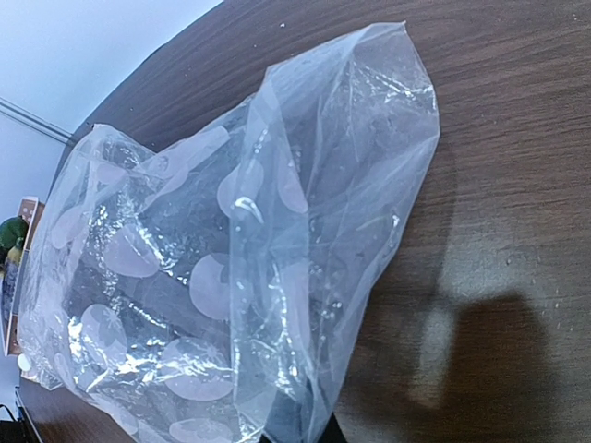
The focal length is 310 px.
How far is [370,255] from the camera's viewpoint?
133 mm

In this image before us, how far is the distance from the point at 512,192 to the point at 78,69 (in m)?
0.752

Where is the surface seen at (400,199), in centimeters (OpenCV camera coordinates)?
(4.5, -0.9, 13.6)

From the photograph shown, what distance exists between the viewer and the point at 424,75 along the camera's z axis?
0.493 feet

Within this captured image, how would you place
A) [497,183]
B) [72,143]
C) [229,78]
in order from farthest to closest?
[72,143] → [229,78] → [497,183]

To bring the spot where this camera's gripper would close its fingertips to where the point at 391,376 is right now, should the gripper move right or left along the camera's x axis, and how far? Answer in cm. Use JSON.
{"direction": "right", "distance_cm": 3.7}

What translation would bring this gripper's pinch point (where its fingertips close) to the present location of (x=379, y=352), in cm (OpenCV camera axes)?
(3.2, 0.1, 3.0)

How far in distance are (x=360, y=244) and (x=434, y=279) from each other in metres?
0.035

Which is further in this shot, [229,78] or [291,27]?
[229,78]

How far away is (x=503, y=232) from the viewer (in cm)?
10.9

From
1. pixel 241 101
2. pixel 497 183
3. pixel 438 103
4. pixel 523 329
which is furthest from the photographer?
pixel 241 101

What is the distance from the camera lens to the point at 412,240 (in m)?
0.130

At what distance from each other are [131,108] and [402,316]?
457 millimetres

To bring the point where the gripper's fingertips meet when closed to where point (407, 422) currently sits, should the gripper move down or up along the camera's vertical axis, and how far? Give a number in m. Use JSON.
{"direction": "down", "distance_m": 0.028}

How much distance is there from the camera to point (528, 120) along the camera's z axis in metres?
0.113

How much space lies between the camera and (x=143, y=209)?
0.178 meters

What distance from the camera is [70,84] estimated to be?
1.767 ft

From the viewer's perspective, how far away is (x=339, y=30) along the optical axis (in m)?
0.201

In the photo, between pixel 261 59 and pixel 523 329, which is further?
pixel 261 59

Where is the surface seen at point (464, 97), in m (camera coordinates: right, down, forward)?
(0.083, -0.062, 0.135)

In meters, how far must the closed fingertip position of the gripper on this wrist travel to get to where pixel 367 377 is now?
0.042

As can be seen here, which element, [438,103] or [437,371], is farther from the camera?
[438,103]

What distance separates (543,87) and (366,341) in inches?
5.86

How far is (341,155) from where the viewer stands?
0.511 feet

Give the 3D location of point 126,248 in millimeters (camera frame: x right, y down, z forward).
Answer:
(-105, 17, 169)

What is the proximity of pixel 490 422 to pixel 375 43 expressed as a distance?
210mm

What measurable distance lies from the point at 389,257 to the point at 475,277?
0.127ft
